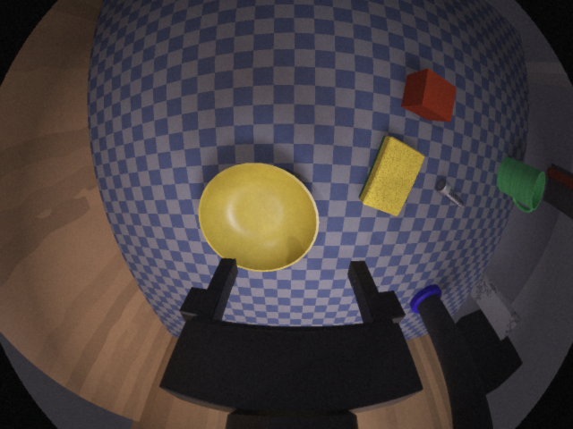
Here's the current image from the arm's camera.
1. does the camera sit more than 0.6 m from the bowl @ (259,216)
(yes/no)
no
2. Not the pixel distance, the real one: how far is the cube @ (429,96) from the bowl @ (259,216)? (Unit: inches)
about 11.1 in
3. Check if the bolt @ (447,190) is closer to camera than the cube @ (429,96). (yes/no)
no
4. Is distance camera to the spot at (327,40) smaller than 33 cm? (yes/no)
yes
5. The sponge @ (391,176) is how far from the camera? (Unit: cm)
about 22.9 cm
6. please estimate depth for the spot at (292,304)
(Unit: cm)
about 37.4 cm
